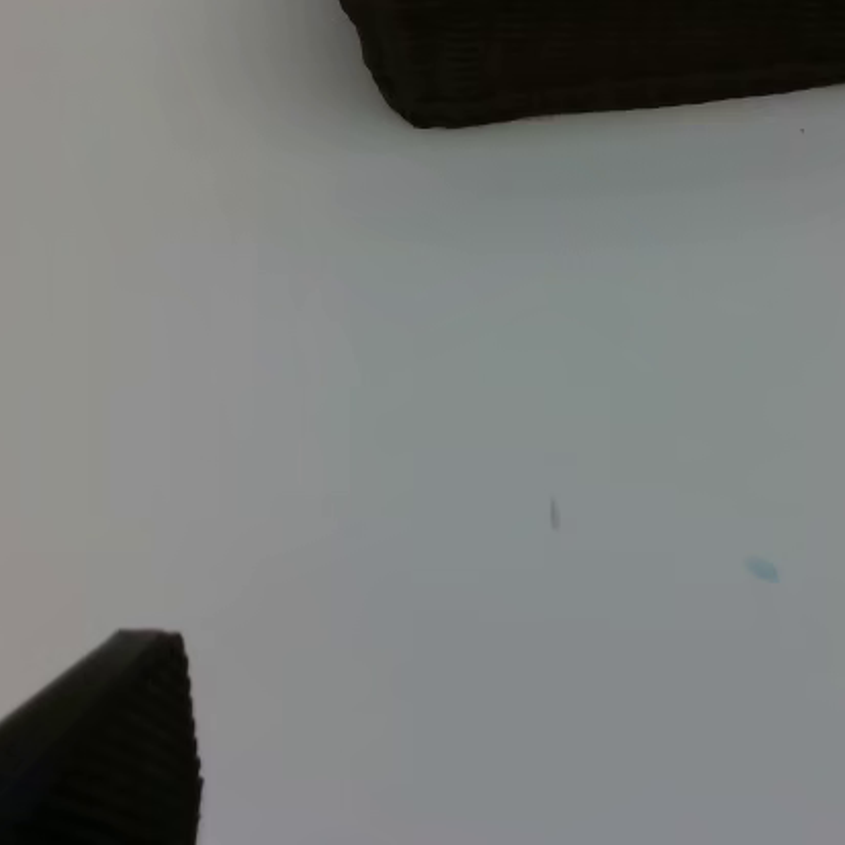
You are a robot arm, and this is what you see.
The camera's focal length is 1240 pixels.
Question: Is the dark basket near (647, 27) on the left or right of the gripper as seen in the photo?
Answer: In this image, the dark basket near (647, 27) sits on the gripper's right.

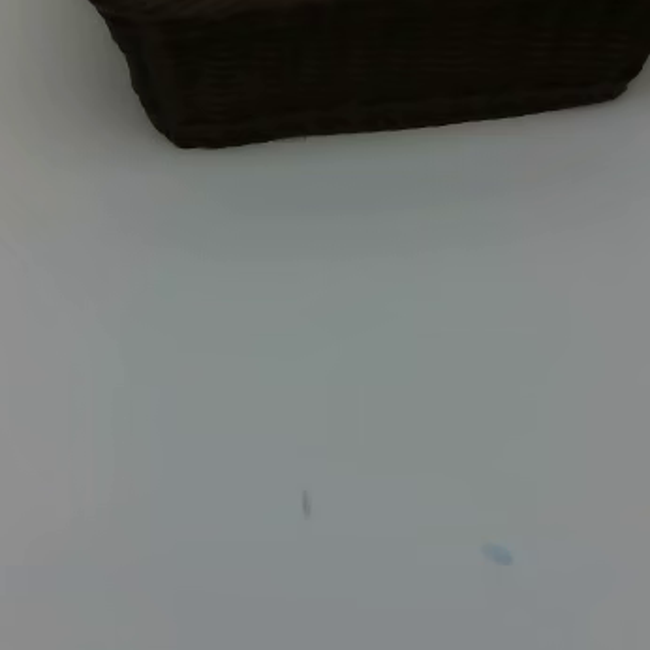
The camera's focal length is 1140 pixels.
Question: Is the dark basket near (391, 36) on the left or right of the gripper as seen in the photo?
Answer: In this image, the dark basket near (391, 36) sits on the gripper's right.

